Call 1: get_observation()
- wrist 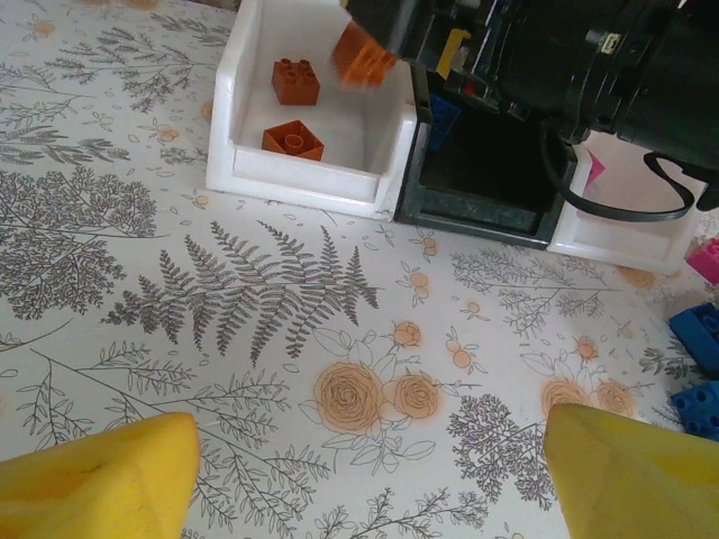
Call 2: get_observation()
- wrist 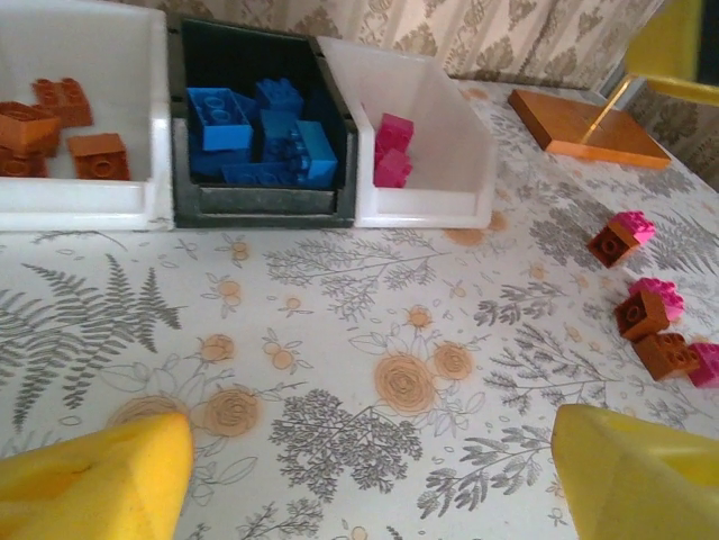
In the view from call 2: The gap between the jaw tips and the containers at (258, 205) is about 22.0 cm.
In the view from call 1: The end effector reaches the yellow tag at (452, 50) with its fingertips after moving 3.8 cm right, 7.5 cm up and 15.4 cm forward.
